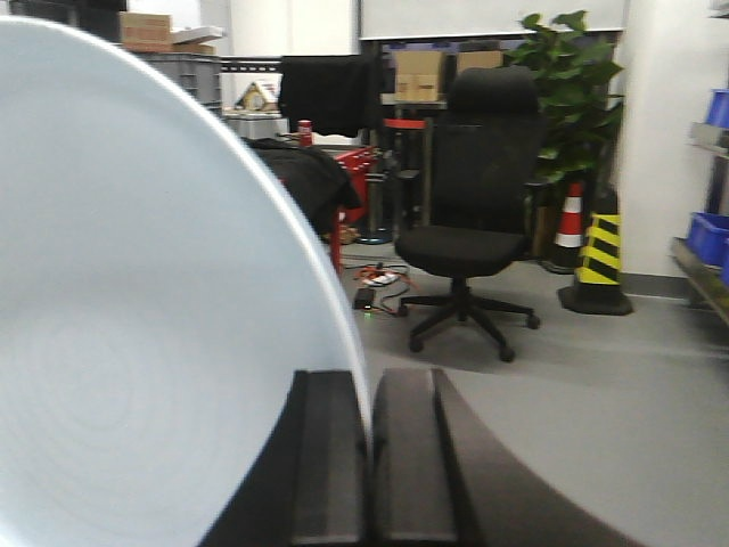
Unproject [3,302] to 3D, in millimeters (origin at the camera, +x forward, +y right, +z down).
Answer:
(186, -119, 16)

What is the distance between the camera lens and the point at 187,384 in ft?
0.507

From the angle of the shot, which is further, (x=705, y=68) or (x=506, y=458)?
(x=705, y=68)

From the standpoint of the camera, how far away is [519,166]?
2442 millimetres

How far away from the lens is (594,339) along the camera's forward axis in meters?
2.505

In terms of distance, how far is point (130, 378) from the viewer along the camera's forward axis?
0.161m

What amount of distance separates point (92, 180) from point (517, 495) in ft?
0.420

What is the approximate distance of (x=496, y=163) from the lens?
2.482m

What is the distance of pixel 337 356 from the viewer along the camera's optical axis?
121 millimetres

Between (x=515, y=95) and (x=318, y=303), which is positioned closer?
(x=318, y=303)

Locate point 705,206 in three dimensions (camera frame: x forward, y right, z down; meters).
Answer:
(2.702, 1.614, -0.218)

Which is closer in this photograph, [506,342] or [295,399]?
[295,399]

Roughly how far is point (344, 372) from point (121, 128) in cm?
8.4

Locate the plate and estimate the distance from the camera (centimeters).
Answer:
(137, 319), 15.7 centimeters

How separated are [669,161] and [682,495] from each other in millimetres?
1742

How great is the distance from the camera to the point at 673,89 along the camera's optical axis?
2690 mm

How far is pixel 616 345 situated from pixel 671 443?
0.686m

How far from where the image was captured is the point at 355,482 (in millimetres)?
83
